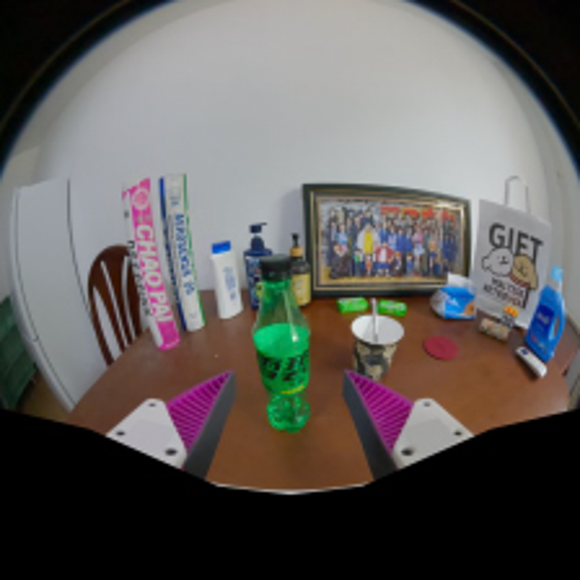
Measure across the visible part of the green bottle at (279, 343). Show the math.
True size ≈ 5.3 cm
Edges: (258, 348), (308, 338)
Apparent size = sqrt((308 - 258)^2 + (348 - 338)^2) = 51 px
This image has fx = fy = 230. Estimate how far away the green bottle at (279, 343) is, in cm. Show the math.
Distance = focal length * true size / apparent size = 230 * 5.3 / 51 = 23.9 cm
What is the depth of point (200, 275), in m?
0.809
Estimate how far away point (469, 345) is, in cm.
40.6
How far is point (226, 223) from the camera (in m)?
0.734
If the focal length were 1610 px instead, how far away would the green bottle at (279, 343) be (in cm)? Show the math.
Distance = focal length * true size / apparent size = 1610 * 5.3 / 51 = 167.3 cm
